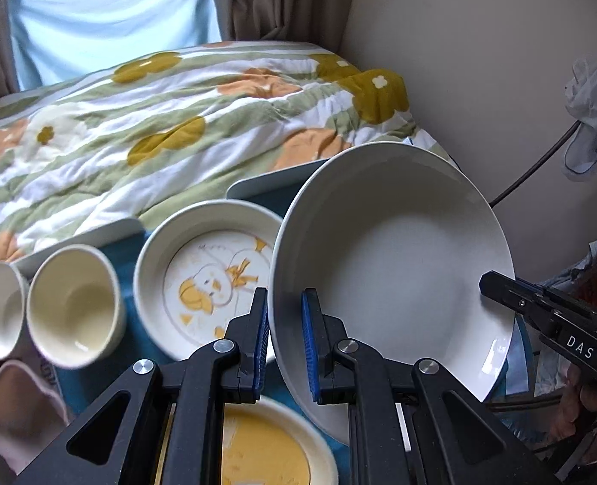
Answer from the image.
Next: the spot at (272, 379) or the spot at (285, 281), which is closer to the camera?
spot at (285, 281)
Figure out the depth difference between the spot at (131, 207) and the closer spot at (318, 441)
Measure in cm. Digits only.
24.6
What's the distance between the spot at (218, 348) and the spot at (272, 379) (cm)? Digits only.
16.0
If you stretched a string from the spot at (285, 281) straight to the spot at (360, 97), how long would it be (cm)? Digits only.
74.1
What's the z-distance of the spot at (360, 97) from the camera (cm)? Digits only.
67.7
